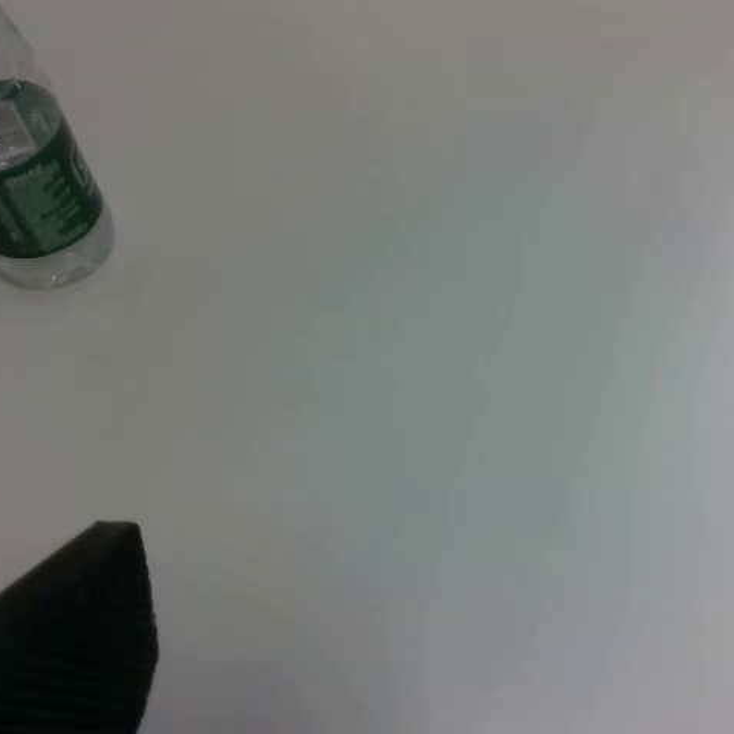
Along the hand's own axes, what displacement gets it to the bottle seen at (34, 198) in centimeters? Reply in plain English. I'd say 16.3 cm left, 0.2 cm up and 24.7 cm forward.
